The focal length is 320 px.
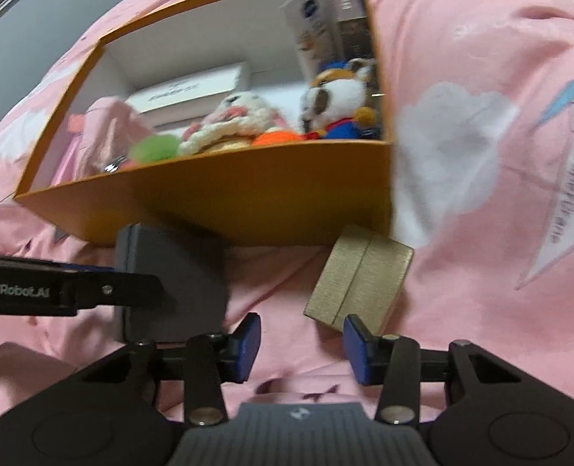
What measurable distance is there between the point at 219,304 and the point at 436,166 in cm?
18.2

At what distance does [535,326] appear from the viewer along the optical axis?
0.435 ft

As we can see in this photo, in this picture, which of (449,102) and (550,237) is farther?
(449,102)

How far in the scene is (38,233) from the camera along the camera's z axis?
0.984ft

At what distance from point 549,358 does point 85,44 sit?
91.3 centimetres

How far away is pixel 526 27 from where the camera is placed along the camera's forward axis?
139 mm

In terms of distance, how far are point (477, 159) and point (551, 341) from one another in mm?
119

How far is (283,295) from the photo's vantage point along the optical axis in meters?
0.236

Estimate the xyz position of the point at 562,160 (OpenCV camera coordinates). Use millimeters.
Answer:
(141, -39, 120)

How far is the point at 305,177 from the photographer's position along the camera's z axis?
161 millimetres

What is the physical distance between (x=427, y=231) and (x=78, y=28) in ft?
6.177

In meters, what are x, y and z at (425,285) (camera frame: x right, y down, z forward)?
(0.095, 0.036, 0.209)

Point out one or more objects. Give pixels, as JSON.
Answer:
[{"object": "grey wall", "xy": [34, 8]}]

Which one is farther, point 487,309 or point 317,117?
point 317,117

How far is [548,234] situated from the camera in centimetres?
13.3

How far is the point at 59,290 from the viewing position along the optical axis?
0.111 meters

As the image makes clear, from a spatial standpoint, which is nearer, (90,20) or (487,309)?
(487,309)

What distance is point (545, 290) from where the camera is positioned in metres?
0.131
